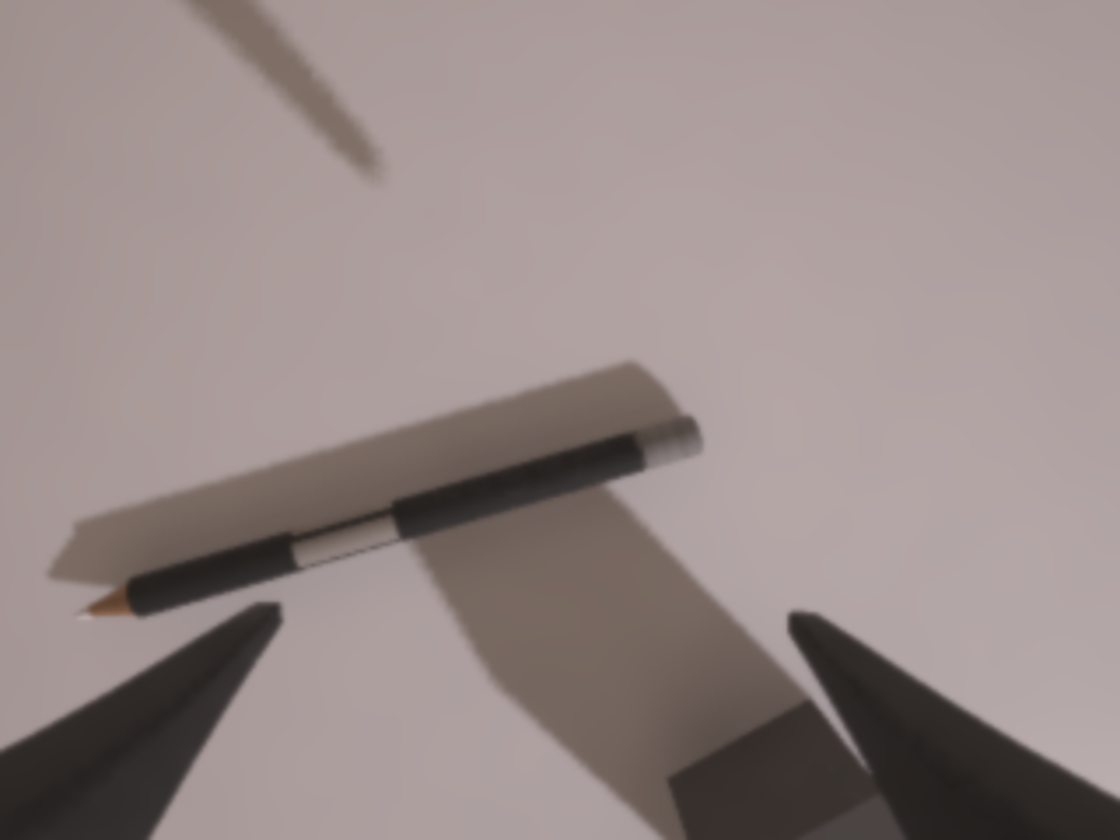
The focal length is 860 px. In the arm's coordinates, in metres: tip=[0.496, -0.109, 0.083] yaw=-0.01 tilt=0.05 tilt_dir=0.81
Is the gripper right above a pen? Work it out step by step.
Pen: pixel (404, 519)
Going straight down, the gripper lands at: (529, 539)
Gap right in the image ~ -0.027 m
Gap up in the image ~ 0.007 m
Image right, in the arm's axes = (cos(yaw), sin(yaw)) = (cos(-0.01), sin(-0.01)) = (1.000, -0.010)
Image up, in the arm's axes = (-sin(yaw), cos(yaw)) = (0.010, 1.000)
Move = gap right * image right + gap up * image up = -0.027 * (1.000, -0.010) + 0.007 * (0.010, 1.000) = (-0.027, 0.007) m
Goal = tip + move = (0.496, -0.109) + (-0.027, 0.007) = (0.469, -0.102) m
Length of the move = sqrt((-0.027)**2 + 0.007**2) = 0.028 m
Lined up (within 0.02 m)? 0.028 >= 0.02, so no
